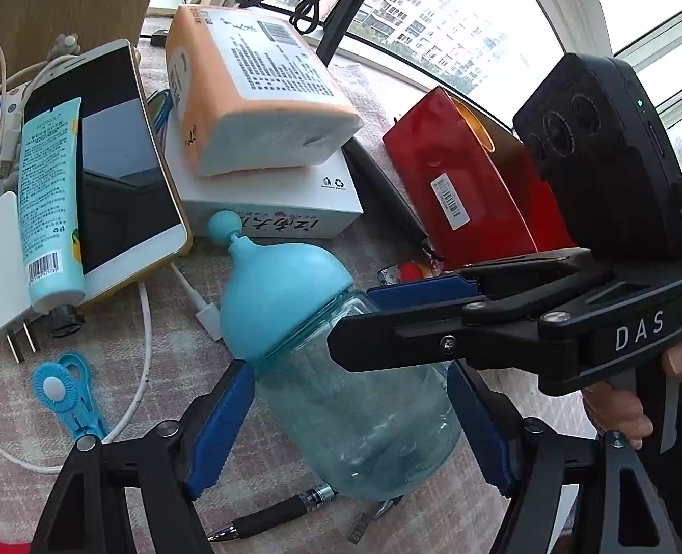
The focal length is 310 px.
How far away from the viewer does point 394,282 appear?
0.728 ft

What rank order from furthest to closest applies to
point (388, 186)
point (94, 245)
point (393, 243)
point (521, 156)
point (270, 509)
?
point (521, 156), point (393, 243), point (388, 186), point (270, 509), point (94, 245)

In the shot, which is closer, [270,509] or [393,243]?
[270,509]

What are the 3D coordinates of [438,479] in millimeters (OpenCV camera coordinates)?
(69, 146, 182)

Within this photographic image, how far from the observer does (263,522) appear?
0.370 ft

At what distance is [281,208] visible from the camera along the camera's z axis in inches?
6.26

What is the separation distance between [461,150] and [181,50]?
227mm

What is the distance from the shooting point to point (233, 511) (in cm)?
11.2

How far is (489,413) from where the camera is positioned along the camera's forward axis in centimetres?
7.7

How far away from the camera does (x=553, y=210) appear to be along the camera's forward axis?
0.408m

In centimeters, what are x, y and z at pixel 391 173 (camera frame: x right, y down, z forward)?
(4.9, -10.2, 29.3)

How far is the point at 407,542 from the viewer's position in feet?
0.486

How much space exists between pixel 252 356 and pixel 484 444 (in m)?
0.088

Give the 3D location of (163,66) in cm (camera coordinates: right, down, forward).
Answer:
(-15.0, -17.5, 18.5)

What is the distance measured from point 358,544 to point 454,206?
0.876ft

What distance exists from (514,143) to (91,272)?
51.3 centimetres

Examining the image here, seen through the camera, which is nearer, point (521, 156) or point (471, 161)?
point (471, 161)

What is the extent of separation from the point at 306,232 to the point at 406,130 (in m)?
0.170

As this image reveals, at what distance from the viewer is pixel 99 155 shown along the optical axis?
0.098m

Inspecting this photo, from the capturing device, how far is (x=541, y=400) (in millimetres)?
306

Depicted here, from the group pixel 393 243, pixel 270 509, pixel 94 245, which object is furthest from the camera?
pixel 393 243

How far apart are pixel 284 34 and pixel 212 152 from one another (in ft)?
0.328

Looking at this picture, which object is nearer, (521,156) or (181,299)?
(181,299)
